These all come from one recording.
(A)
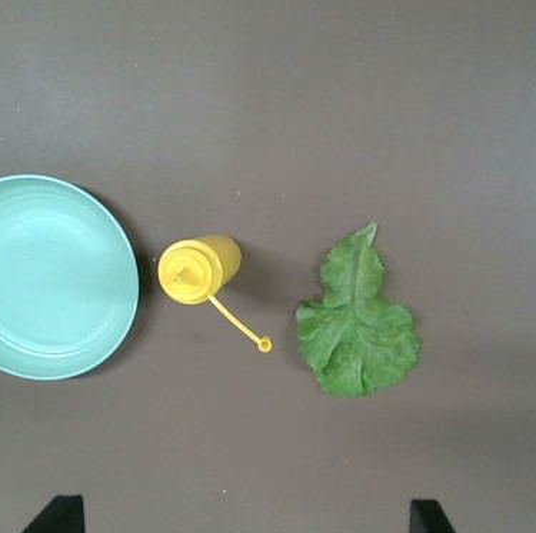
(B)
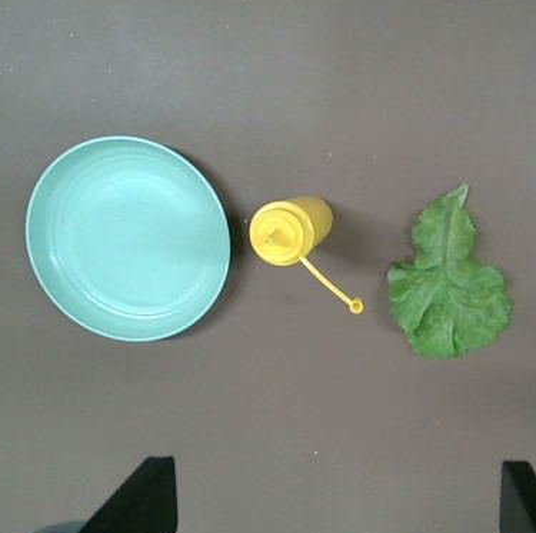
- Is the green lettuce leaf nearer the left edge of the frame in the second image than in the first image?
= no
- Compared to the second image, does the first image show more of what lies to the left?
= no
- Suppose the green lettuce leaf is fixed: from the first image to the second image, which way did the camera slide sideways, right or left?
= left
